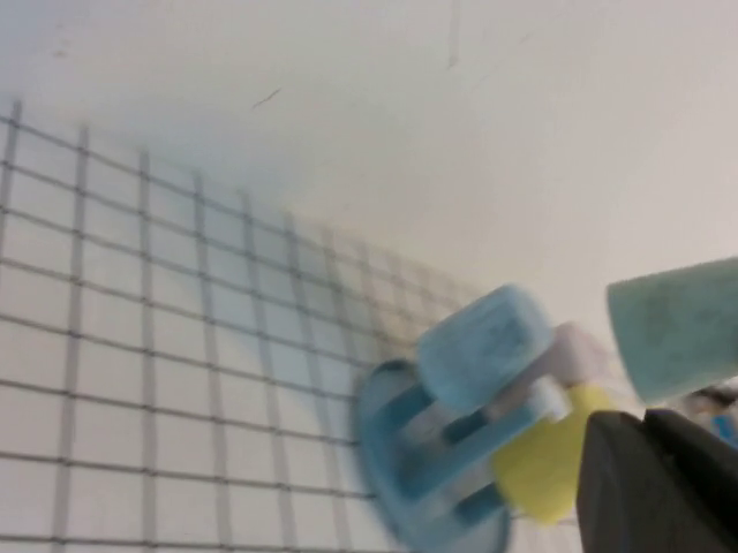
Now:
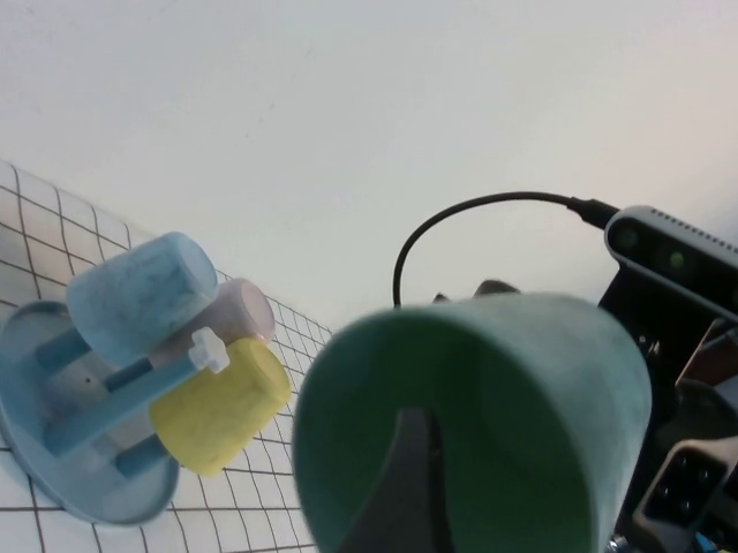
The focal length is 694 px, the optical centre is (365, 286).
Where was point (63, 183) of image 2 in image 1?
[391, 253]
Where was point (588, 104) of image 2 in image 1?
out of view
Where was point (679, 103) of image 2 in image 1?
out of view
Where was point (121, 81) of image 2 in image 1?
[436, 155]
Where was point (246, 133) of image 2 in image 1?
[549, 180]
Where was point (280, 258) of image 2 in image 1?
[589, 297]
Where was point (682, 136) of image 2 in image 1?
out of view
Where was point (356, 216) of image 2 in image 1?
[669, 244]
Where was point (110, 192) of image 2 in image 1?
[429, 255]
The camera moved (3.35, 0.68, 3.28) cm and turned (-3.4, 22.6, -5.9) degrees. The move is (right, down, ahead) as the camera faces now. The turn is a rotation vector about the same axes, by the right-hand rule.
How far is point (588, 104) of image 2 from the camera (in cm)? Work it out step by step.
Match in image 1: out of view, so can't triangulate
Depth by eye ~ 92.3 cm
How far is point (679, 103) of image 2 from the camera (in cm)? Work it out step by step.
Match in image 1: out of view, so can't triangulate
Depth by eye ~ 100.5 cm
